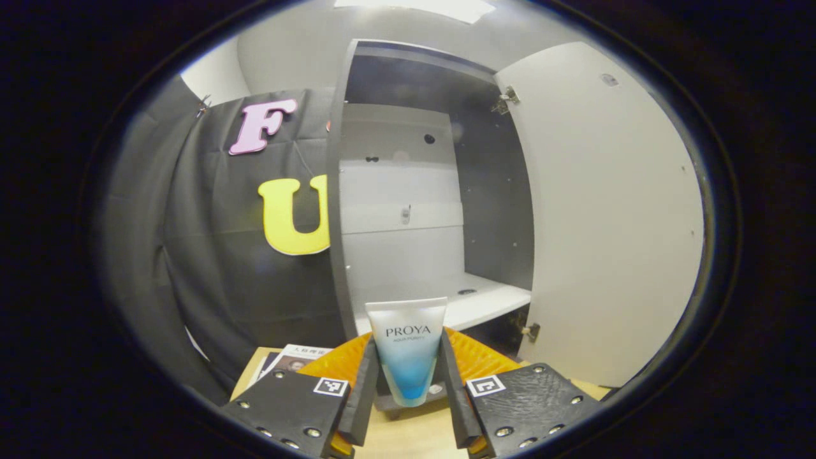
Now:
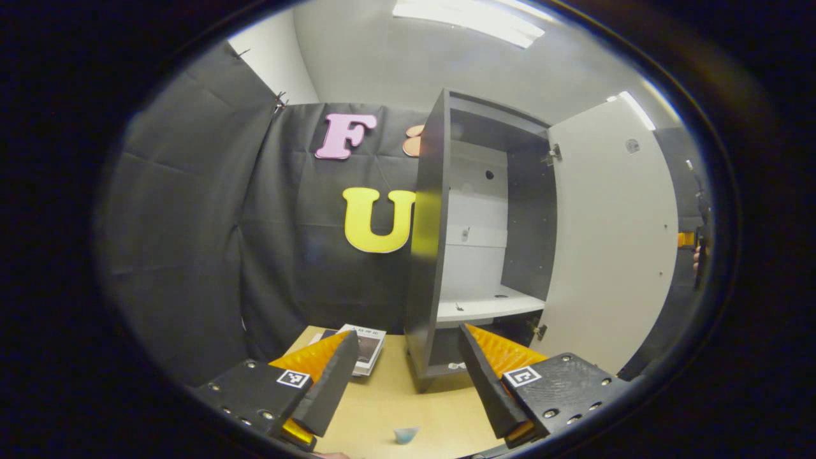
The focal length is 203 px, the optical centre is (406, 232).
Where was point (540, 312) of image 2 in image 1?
[527, 307]
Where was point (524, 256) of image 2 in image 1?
[489, 233]
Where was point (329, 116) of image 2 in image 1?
[246, 108]
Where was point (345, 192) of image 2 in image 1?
[261, 188]
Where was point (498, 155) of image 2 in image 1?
[437, 116]
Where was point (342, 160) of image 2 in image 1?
[257, 152]
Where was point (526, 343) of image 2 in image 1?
[515, 347]
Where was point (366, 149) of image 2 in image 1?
[285, 136]
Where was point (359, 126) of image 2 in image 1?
[277, 113]
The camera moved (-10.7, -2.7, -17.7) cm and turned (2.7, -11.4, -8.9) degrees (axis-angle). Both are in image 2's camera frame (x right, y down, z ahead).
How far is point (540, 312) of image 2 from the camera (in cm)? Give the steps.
In image 1: (527, 307)
Lens distortion: too large to triangulate
Depth by eye: about 49.0 cm
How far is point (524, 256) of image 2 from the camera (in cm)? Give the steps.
In image 1: (489, 233)
Lens distortion: too large to triangulate
Depth by eye: about 65.1 cm
